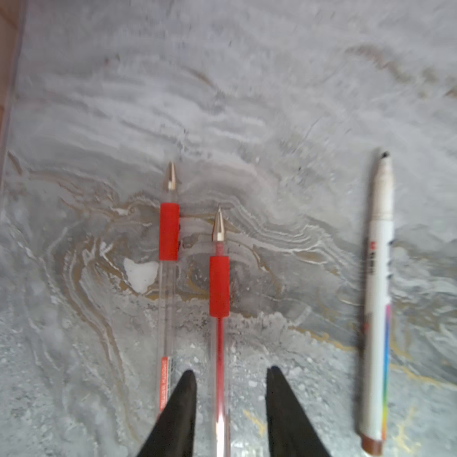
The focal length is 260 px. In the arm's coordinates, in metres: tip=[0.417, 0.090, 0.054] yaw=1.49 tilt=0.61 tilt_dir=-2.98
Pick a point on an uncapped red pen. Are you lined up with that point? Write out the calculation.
Uncapped red pen: pixel (219, 285)
Spot straight below the gripper: (241, 348)
Gap right in the image ≈ -0.011 m
Gap up in the image ≈ 0.031 m
Image right, in the arm's axes = (cos(yaw), sin(yaw)) = (cos(1.49), sin(1.49)) = (0.081, 0.997)
Image up, in the arm's axes = (-sin(yaw), cos(yaw)) = (-0.997, 0.081)
Move = gap right * image right + gap up * image up = -0.011 * (0.081, 0.997) + 0.031 * (-0.997, 0.081) = (-0.032, -0.008) m
Target = tip + move = (0.417, 0.090) + (-0.032, -0.008) = (0.385, 0.082) m
Distance to move = sqrt((-0.032)^2 + (-0.008)^2) = 0.033 m
Lined up (within 0.02 m)? 0.033 >= 0.02, so no
